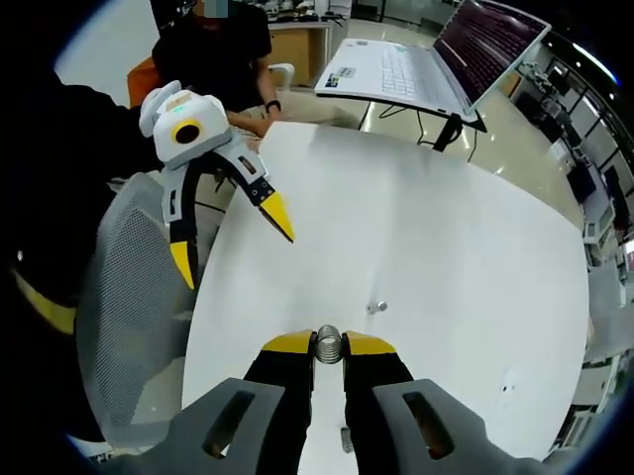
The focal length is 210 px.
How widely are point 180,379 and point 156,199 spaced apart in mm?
300

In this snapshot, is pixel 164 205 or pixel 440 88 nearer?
pixel 164 205

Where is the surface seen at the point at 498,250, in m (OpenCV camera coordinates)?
(0.345, 0.017, 0.314)

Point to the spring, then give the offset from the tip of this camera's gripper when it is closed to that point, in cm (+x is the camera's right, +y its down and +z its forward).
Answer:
[329, 343], offset (-0.2, -0.3, -1.4)

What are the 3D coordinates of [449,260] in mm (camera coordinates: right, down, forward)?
(206, 31, 306)

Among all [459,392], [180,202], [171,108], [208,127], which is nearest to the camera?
[171,108]

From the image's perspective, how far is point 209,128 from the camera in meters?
0.148

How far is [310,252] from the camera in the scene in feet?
1.012

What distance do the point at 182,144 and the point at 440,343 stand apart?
0.408m

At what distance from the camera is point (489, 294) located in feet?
0.934

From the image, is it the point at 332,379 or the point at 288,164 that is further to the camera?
the point at 288,164

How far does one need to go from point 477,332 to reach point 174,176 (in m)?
0.478

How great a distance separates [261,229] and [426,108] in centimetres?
32.5

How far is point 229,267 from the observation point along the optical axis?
0.978ft

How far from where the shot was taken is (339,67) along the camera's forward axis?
0.283m

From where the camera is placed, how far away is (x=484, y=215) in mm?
340

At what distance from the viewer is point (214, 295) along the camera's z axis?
11.10 inches

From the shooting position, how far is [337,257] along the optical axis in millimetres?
306

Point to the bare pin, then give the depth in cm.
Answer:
(376, 306), 23.9 cm
